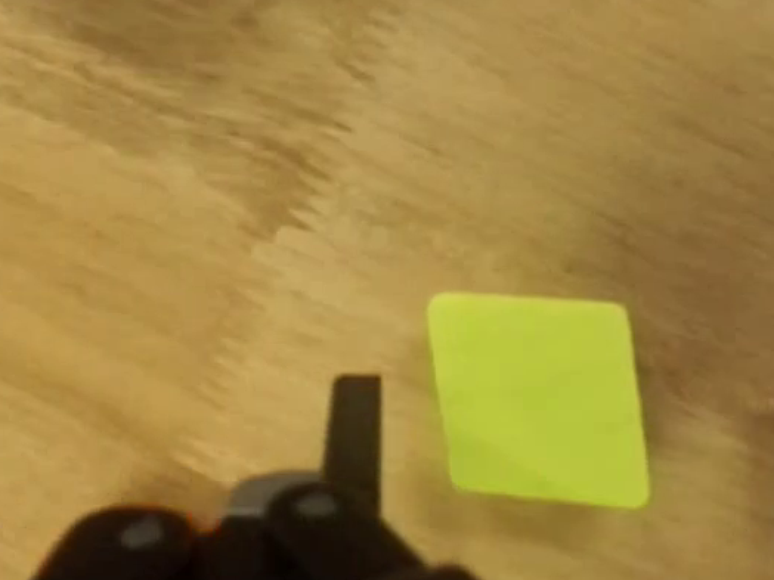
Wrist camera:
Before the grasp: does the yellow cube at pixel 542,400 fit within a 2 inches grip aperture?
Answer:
Yes
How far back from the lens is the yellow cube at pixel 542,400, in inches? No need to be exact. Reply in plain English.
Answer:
From the viewpoint of this photo, the yellow cube at pixel 542,400 is 6 inches away.
